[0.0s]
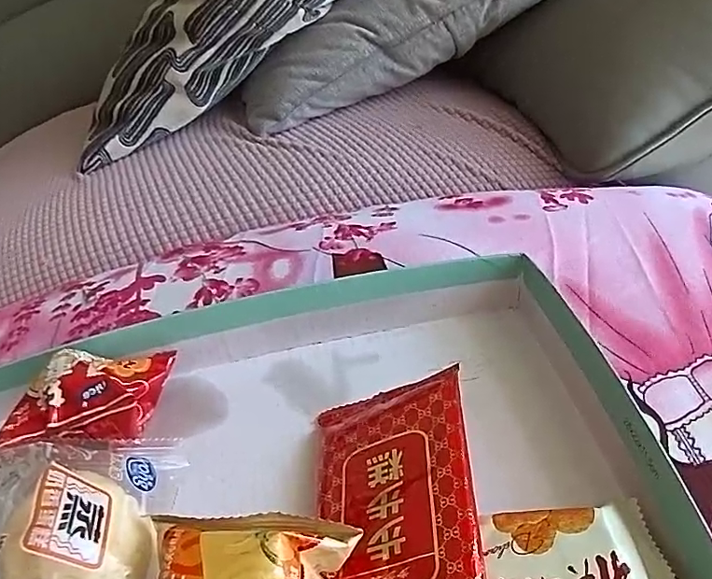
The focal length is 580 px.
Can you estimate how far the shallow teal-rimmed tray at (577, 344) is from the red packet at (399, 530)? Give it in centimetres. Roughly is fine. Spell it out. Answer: Eleven centimetres
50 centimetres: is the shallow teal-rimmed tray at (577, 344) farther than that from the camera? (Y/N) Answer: N
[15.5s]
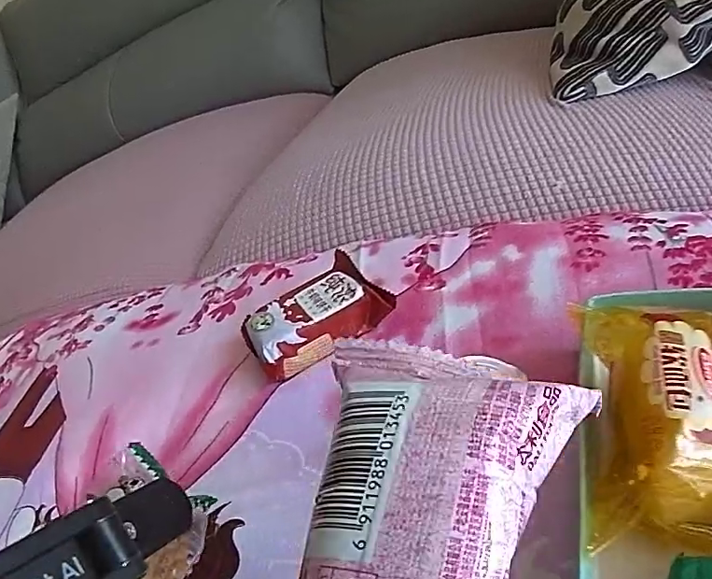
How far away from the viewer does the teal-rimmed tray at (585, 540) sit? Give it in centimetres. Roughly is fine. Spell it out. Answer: Fifteen centimetres
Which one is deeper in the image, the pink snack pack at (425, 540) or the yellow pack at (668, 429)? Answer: The yellow pack
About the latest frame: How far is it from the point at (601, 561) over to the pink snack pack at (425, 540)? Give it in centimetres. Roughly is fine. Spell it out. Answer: Eleven centimetres
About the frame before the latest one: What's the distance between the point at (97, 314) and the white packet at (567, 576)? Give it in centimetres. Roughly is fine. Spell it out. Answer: Twenty-eight centimetres
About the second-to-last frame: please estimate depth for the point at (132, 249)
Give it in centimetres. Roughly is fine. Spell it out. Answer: Thirty-nine centimetres
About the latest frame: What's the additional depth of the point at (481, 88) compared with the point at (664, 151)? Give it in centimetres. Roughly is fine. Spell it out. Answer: Seventeen centimetres
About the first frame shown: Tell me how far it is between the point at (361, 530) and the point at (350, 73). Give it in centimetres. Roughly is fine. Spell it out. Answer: Forty centimetres
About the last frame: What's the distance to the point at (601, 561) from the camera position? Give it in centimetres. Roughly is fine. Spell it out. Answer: Seventeen centimetres
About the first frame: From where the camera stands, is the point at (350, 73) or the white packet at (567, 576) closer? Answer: The white packet at (567, 576)
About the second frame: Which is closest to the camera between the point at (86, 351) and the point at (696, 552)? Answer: The point at (696, 552)
